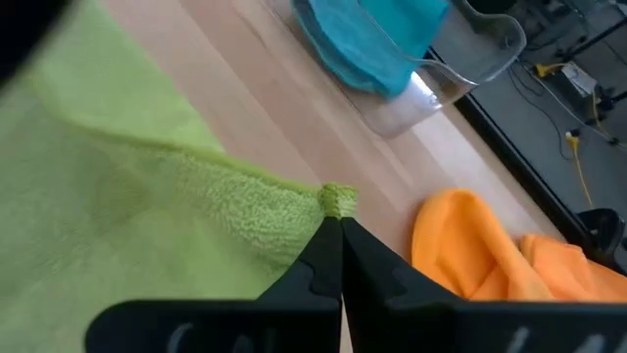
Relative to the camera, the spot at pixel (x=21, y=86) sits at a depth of 20.7 centimeters.
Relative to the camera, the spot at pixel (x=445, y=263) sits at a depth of 29.1 centimeters.
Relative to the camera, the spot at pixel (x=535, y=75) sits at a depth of 236.6 centimeters.
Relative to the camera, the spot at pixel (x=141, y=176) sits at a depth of 21.3 centimeters.
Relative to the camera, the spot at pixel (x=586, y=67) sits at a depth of 256.0 centimeters.
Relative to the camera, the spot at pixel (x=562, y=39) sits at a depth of 249.1 centimeters.
